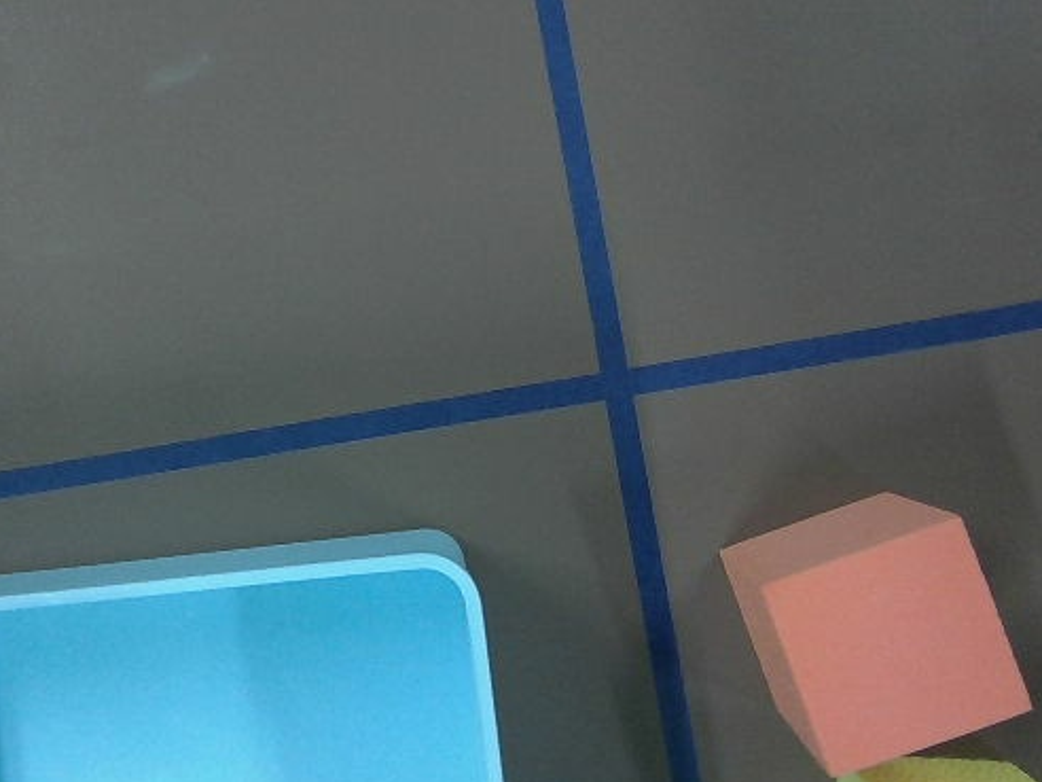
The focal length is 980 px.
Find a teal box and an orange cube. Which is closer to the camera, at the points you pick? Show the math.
Teal box: at (280, 696), depth ~ 36.4 cm
Orange cube: at (873, 624), depth ~ 29.3 cm
Comparison: 29.3 < 36.4
Answer: orange cube
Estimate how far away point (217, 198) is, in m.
0.372
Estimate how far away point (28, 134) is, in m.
0.378
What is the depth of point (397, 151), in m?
0.367
